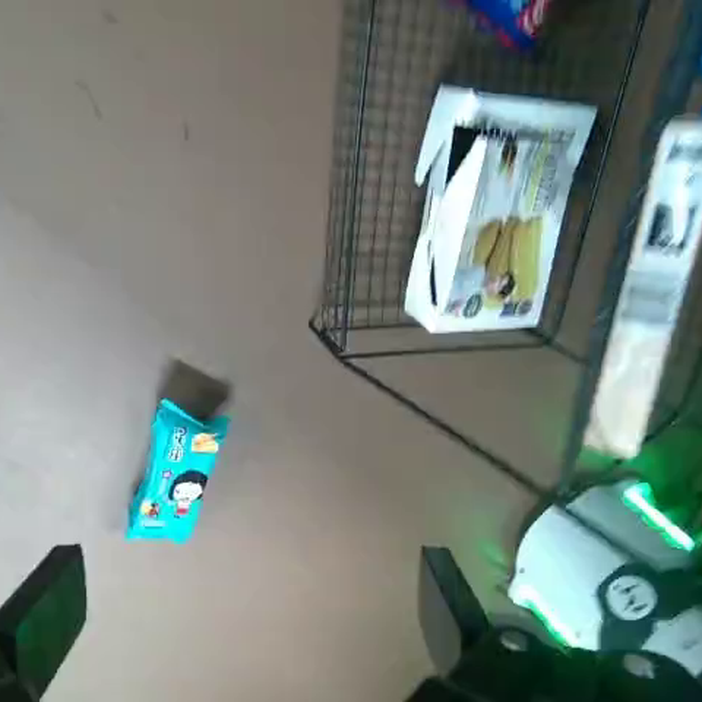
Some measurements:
Q: How far does the crisp-cornered tan-and-white box located at (506, 221) sit from the gripper fingertips in meters? A rough figure will do.
A: 0.30 m.
Q: Tell me which way, left or right, the TCP should go for the crinkly teal chips packet located at (177, 471).
A: Left.
Q: What advance is still needed to bring the fingertips level with the crinkly teal chips packet located at (177, 471) in meters? A rough figure will do.
A: 0.26 m.
